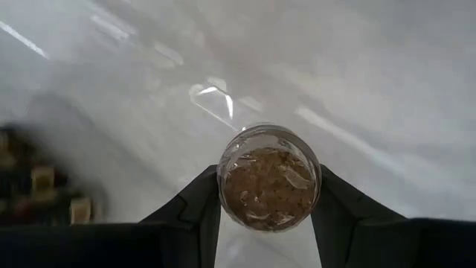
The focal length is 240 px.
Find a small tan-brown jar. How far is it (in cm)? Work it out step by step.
Pixel: (269, 177)
Edges: (217, 177), (321, 177)
Span in pixels = 321 − 217 = 104 px
True span ≈ 3.8 cm
Distance from the camera = focal length × true span / span in pixels = 240 × 3.8 / 104 = 8.8 cm
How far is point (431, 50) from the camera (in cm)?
18.2
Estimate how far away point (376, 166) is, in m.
0.190
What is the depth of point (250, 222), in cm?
8.9
